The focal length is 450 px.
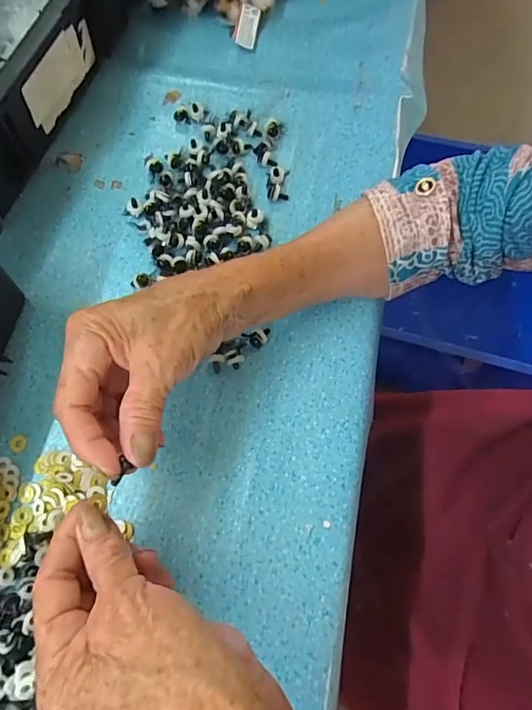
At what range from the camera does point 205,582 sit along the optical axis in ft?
0.919

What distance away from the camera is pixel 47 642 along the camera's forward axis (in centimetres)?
19.3

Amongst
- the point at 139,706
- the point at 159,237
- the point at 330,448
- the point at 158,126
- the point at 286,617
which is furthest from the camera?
the point at 158,126

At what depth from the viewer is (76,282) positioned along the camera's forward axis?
1.151 ft

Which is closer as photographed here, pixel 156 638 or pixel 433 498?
pixel 156 638

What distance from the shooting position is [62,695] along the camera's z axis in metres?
0.182

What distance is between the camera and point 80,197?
1.236 ft

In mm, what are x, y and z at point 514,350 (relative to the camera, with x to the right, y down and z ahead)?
(584, -15, 1141)

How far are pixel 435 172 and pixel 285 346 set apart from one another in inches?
6.01

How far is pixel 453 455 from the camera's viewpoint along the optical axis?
434 mm

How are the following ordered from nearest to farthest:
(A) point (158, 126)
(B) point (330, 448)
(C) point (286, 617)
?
(C) point (286, 617)
(B) point (330, 448)
(A) point (158, 126)

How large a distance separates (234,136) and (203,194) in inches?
2.70

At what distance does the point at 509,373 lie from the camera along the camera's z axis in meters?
0.843

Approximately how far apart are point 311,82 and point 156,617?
17.29 inches

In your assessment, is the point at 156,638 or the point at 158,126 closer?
the point at 156,638

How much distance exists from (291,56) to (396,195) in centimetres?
23.8

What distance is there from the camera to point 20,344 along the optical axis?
331 mm

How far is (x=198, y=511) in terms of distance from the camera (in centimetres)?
29.5

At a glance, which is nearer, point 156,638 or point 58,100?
point 156,638

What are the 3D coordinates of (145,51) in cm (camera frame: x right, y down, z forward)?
(-11.9, -29.8, 42.5)

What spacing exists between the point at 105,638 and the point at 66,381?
0.116 m

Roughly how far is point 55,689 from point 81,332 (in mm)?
157

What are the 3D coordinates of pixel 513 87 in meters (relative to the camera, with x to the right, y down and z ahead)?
(0.851, -0.937, 1.645)
